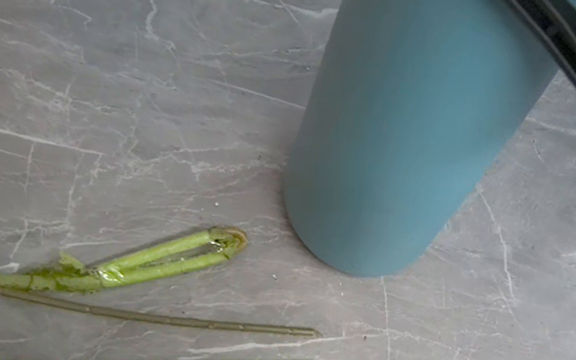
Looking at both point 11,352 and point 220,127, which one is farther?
point 220,127

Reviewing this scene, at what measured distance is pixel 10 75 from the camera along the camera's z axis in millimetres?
336

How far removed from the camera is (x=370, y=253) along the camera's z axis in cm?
27.2

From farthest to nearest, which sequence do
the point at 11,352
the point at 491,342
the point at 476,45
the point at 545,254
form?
the point at 545,254, the point at 491,342, the point at 11,352, the point at 476,45

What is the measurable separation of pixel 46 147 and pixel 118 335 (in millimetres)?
106

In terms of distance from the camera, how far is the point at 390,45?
0.591 ft

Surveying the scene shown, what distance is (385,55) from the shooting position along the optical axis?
18.4 centimetres

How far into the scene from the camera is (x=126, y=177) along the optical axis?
1.039 ft

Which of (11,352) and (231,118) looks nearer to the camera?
(11,352)

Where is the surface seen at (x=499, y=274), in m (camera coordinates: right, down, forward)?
(0.145, 0.060, 0.319)

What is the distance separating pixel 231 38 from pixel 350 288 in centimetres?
17.6

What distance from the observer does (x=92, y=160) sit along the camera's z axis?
0.319 m

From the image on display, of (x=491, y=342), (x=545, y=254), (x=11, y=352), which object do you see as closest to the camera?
(x=11, y=352)

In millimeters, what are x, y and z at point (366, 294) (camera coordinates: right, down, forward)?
(49, 66, 302)

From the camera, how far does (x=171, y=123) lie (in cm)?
33.6

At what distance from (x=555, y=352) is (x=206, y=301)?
0.227 m

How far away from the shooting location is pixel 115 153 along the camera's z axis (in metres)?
0.323

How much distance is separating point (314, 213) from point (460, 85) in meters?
0.124

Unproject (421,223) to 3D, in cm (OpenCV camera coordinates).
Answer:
(6.7, 2.0, 24.3)

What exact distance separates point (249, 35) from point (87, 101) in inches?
4.26

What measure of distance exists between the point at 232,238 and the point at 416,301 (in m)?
0.116

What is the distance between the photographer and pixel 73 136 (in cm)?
32.4
